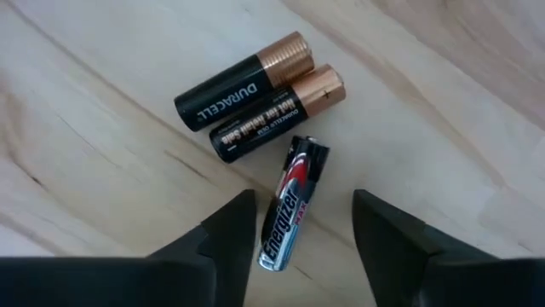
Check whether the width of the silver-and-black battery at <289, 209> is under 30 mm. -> yes
